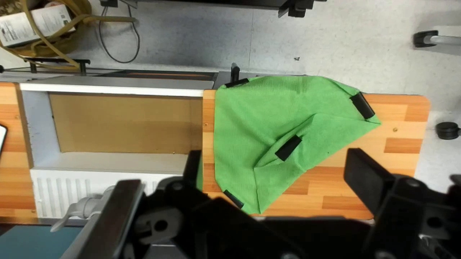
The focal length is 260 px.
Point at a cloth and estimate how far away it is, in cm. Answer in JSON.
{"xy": [267, 122], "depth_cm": 47.8}
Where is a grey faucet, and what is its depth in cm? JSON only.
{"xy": [88, 206], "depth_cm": 52.6}
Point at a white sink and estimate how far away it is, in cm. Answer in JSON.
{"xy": [119, 90], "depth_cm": 50.7}
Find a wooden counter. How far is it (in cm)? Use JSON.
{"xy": [403, 122], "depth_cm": 48.0}
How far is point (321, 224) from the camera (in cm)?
9.3
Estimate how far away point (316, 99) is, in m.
0.46
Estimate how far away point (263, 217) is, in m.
0.53
